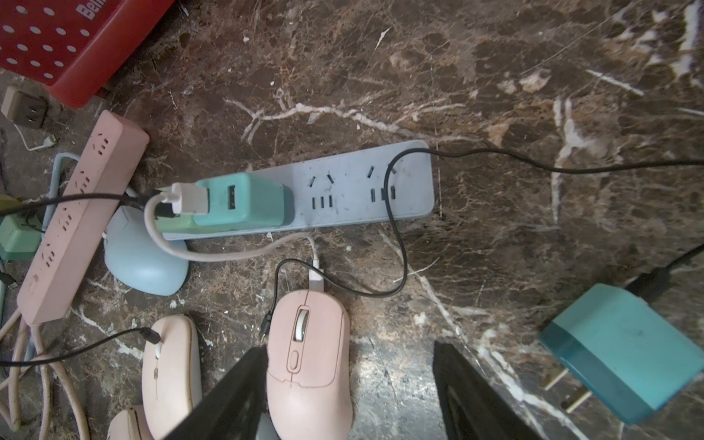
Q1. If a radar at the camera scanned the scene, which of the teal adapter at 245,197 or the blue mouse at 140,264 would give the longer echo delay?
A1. the blue mouse

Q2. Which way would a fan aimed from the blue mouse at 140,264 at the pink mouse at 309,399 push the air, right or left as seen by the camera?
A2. right

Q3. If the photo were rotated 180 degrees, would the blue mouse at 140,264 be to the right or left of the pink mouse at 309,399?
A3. right

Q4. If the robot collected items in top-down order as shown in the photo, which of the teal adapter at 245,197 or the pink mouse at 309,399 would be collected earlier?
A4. the teal adapter

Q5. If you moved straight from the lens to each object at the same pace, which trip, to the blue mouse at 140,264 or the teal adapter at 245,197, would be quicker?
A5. the teal adapter

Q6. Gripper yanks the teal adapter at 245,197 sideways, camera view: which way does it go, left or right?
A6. right

